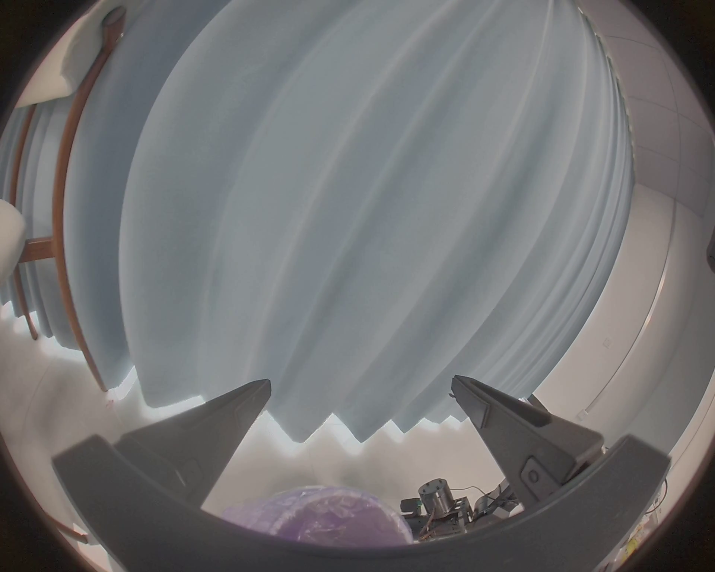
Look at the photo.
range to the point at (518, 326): 53.0 centimetres
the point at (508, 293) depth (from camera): 45.4 centimetres
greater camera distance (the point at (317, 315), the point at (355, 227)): the point at (317, 315)
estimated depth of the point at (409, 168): 25.3 centimetres
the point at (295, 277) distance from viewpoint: 30.5 centimetres
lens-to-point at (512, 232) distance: 31.7 centimetres
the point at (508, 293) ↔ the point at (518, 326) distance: 18.6 centimetres
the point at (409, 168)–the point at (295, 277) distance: 24.5 centimetres
